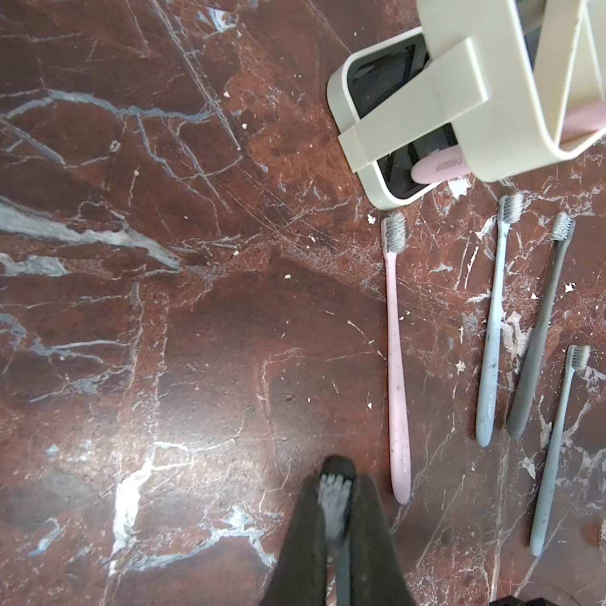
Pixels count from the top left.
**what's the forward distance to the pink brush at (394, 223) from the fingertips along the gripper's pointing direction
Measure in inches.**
~5.6 in

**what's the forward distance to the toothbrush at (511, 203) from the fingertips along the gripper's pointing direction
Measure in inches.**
~7.7 in

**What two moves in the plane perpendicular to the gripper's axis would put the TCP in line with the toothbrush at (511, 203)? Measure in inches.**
Right: 5.1 in / up: 1.4 in

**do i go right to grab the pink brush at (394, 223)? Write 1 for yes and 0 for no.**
1

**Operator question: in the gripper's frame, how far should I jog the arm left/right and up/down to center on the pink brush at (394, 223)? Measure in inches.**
Right: 1.3 in / up: 1.3 in

